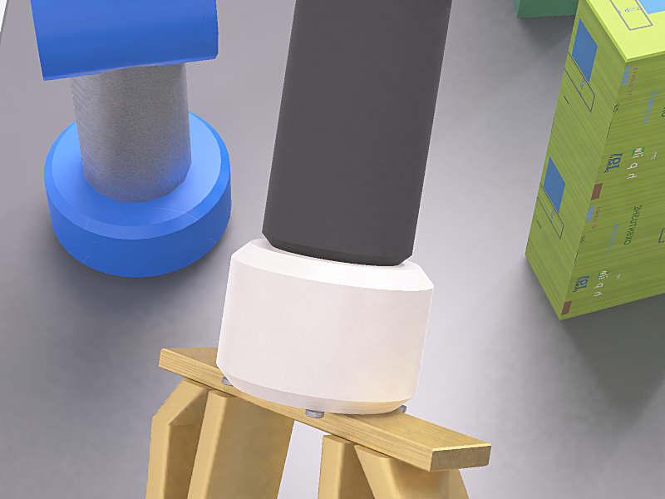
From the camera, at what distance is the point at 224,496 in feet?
1.390

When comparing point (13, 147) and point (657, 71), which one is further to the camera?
point (13, 147)

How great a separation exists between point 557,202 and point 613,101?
8.5 cm

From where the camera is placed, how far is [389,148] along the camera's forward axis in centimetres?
38.4

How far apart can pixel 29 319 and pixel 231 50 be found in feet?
0.628

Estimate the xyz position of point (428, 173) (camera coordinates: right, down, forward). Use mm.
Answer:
(46, -37, 720)

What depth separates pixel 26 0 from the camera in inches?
30.99

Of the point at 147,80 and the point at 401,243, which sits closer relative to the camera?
the point at 401,243

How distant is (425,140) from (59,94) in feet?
1.278

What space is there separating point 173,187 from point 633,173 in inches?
7.91

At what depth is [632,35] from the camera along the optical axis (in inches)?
21.67

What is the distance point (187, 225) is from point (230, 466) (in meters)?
0.246

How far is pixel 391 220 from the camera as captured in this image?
1.273 ft

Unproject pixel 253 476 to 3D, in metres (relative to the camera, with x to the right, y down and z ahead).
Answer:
(-0.023, 0.065, 0.430)

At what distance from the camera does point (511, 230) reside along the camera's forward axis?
2.294ft

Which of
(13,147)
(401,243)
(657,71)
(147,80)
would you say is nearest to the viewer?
(401,243)

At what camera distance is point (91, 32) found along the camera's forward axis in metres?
0.566

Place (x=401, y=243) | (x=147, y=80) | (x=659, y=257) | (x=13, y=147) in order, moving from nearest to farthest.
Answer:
(x=401, y=243)
(x=147, y=80)
(x=659, y=257)
(x=13, y=147)

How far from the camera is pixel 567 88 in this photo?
1.964 feet

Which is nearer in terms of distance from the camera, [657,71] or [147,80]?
[657,71]

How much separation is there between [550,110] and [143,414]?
0.264 m

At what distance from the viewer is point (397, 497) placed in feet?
1.209

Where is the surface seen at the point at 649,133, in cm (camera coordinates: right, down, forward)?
(12.3, -4.5, 58.1)
